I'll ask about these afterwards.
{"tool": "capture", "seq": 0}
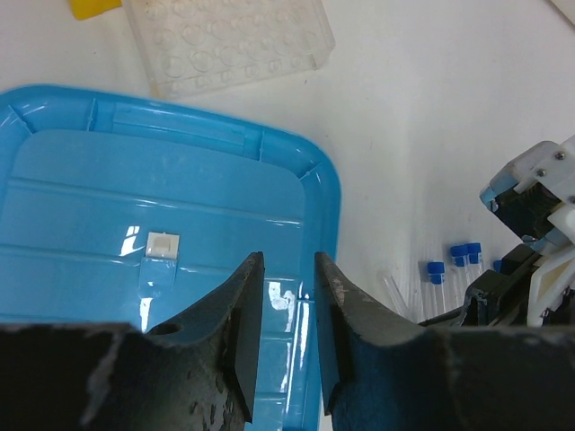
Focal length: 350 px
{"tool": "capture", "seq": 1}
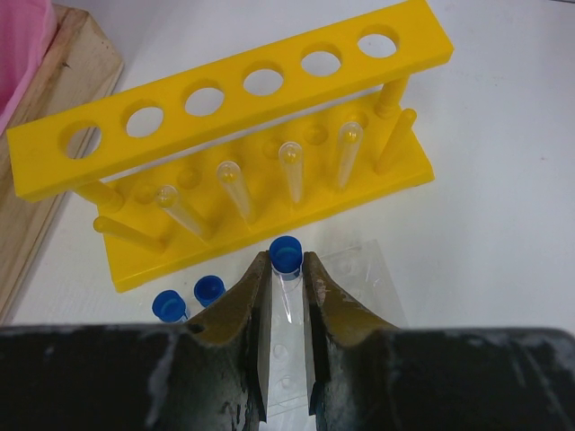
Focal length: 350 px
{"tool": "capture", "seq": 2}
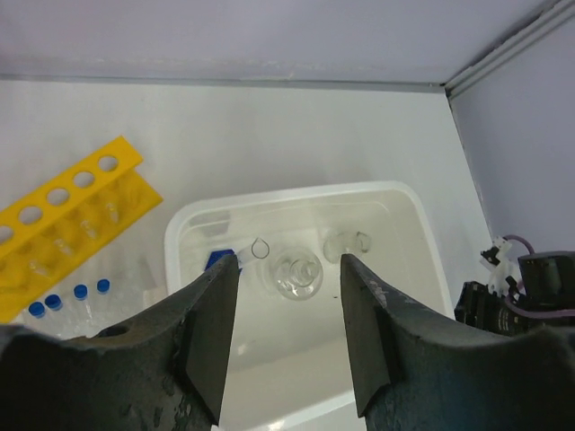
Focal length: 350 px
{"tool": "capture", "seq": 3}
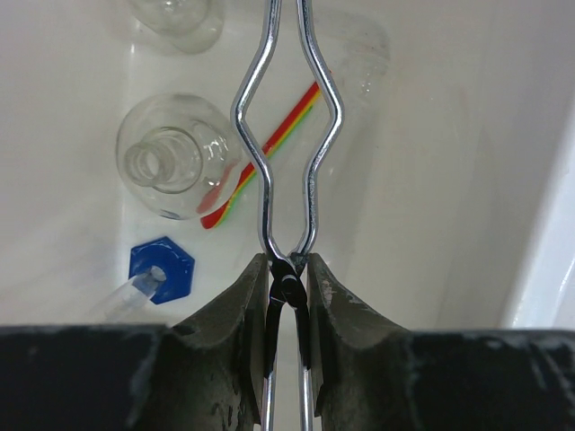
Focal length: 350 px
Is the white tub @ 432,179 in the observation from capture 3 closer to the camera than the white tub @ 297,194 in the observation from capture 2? Yes
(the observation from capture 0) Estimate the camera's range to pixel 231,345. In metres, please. 0.069 metres
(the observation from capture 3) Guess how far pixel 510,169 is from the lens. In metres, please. 0.249 metres
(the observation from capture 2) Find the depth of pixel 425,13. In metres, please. 0.584 metres
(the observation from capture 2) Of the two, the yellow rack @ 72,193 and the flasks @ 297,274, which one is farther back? The flasks
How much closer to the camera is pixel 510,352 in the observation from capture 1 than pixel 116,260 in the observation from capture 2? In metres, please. 0.435 metres
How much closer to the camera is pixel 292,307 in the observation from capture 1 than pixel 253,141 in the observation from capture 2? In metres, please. 0.359 metres
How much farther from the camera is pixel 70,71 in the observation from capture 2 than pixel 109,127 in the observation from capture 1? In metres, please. 0.325 metres
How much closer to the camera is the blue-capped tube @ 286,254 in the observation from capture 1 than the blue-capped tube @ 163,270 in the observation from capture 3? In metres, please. 0.139 metres
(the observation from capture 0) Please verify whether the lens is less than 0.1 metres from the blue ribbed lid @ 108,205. No
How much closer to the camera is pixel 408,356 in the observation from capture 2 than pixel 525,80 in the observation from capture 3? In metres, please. 0.172 metres
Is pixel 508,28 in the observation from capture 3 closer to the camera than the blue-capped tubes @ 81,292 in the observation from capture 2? Yes
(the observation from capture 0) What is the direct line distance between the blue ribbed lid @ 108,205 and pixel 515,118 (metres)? 0.358 metres
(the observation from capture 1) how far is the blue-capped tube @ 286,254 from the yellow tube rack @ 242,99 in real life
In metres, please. 0.084 metres
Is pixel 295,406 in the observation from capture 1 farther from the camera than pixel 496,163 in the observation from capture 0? No
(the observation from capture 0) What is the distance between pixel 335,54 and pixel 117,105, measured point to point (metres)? 0.173 metres
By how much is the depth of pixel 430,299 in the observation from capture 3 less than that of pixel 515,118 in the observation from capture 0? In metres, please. 0.053 metres
